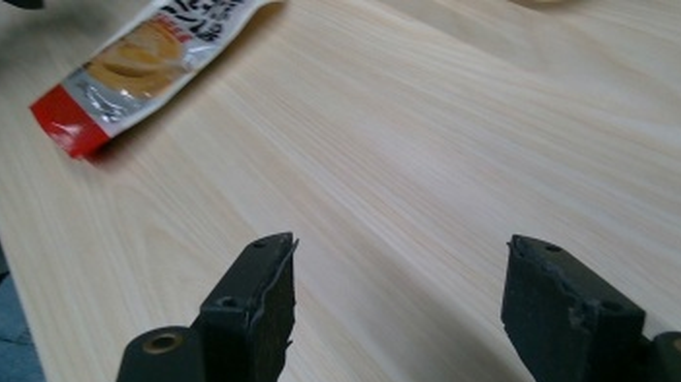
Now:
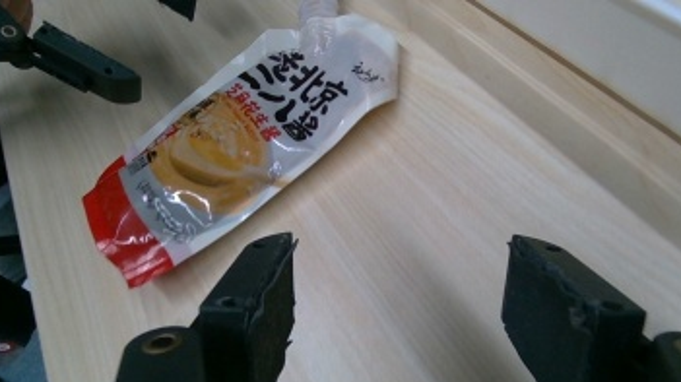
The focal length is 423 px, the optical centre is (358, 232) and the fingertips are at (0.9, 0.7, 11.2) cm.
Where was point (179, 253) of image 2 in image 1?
[112, 128]
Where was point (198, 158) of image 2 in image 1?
[126, 59]
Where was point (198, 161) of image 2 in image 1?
[126, 62]
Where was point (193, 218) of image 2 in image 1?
[124, 101]
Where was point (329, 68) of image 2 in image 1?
out of view
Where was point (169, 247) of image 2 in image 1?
[104, 125]
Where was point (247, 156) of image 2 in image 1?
[166, 54]
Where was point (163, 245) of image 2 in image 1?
[99, 124]
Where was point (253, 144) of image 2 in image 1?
[171, 46]
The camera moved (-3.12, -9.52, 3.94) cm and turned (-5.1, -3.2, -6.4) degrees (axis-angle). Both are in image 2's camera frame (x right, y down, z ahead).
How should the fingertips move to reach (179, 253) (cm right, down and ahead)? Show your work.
In image 1: (112, 128)
Lens distortion: small
Without the rotation = (112, 128) rotated by (5.1, 3.2, 6.4) degrees = (151, 65)
Parallax in y = 65 − 253 = -188 px
Pixels from centre = 65 − 232 = -167 px
Depth = (focal length × move down − pixels from centre × move ahead) / parallax = (423 × (-9.52) − (-167) × 3.94) / (-188) = (-4026.96 − (-657.98)) / (-188) = -3368.98 / (-188) = 17.9 cm
Right of the camera = (x − centre x) × depth / focal length = (179 − 358) × 17.9 / 423 = -7.6 cm
Down from the camera = (y − centre y) × depth / focal length = (253 − 232) × 17.9 / 423 = 0.9 cm
Offset = (right, down, depth) − fingertips = (-7.6, 0.9, 17.9) − (0.9, 0.7, 11.2) = (-8.5, 0.2, 6.7) cm
Between the fingers? no
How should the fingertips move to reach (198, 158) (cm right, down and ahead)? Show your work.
In image 1: (126, 59)
Lens distortion: small
Without the rotation = (126, 59) rotated by (5.1, 3.2, 6.4) degrees = (169, -5)
Parallax in y = -5 − 158 = -163 px
Pixels from centre = -5 − 232 = -237 px
Depth = (focal length × move down − pixels from centre × move ahead) / parallax = (423 × (-9.52) − (-237) × 3.94) / (-163) = (-4026.96 − (-933.78)) / (-163) = -3093.18 / (-163) = 19.0 cm
Right of the camera = (x − centre x) × depth / focal length = (198 − 358) × 19.0 / 423 = -7.2 cm
Down from the camera = (y − centre y) × depth / focal length = (158 − 232) × 19.0 / 423 = -3.3 cm
Offset = (right, down, depth) − fingertips = (-7.2, -3.3, 19.0) − (0.9, 0.7, 11.2) = (-8.1, -4.0, 7.8) cm
Between the fingers? no
